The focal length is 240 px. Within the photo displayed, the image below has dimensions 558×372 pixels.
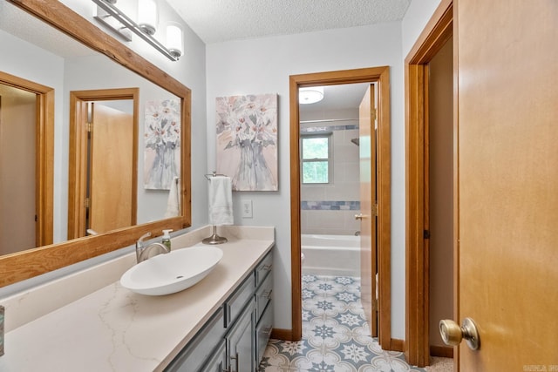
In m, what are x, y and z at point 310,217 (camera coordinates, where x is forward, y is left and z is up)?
(3.79, -0.50, -0.50)

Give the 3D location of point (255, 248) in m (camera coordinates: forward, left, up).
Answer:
(1.61, 0.16, -0.42)

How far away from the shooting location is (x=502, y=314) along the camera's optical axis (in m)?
0.46

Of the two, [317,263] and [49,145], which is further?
[317,263]

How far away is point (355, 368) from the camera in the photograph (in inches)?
60.6

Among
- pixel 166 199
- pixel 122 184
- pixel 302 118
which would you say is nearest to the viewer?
pixel 122 184

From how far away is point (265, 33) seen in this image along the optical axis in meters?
1.79

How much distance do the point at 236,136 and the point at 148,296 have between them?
1.23 metres

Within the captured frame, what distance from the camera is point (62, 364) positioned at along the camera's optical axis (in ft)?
1.93

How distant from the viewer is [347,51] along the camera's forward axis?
1720 millimetres

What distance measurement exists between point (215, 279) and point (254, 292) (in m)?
0.37

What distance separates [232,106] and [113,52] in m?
0.84

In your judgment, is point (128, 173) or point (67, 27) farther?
point (128, 173)

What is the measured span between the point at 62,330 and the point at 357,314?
2107 mm

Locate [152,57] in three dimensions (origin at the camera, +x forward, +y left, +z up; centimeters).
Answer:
(137, 72, 73)

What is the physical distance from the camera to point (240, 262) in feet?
4.35

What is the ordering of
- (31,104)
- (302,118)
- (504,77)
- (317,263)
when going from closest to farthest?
(504,77)
(31,104)
(317,263)
(302,118)

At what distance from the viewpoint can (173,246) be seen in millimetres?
1497

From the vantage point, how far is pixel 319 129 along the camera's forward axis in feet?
12.3

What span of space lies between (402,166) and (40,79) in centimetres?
189

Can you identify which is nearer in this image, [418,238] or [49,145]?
[49,145]

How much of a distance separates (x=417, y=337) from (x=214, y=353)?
4.45 ft

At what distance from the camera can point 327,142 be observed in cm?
380
